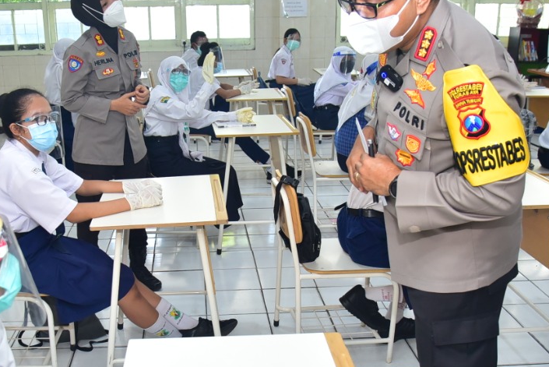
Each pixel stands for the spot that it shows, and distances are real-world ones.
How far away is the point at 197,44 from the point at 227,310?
171 inches

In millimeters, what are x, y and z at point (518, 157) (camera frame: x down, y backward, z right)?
(-52, -1440, 516)

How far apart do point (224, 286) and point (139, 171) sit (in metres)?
0.80

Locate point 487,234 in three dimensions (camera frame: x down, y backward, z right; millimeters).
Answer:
(127, -1639, 521)

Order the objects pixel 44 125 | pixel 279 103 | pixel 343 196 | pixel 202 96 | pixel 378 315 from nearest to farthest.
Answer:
pixel 44 125, pixel 378 315, pixel 202 96, pixel 343 196, pixel 279 103

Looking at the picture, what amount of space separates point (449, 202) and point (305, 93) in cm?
526

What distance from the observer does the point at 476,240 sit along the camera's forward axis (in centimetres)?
164

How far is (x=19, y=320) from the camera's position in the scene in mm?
3084

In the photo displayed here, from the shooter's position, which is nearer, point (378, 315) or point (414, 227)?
point (414, 227)

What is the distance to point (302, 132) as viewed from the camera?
4327mm

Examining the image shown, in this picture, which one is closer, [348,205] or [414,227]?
[414,227]

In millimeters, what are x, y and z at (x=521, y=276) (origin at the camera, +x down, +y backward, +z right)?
(513, -3653, 1345)

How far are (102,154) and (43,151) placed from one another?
820 millimetres

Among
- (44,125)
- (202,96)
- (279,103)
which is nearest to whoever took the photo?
(44,125)

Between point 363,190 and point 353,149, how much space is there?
0.41 feet

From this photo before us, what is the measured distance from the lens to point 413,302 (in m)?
1.75

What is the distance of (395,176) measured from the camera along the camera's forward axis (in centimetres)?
157

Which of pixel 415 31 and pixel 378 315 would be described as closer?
pixel 415 31

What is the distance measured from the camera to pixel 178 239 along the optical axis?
14.0ft

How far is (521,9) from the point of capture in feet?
27.5

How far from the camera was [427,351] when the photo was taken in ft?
5.71

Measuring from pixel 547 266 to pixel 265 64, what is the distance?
239 inches

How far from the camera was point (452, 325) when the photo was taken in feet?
5.54
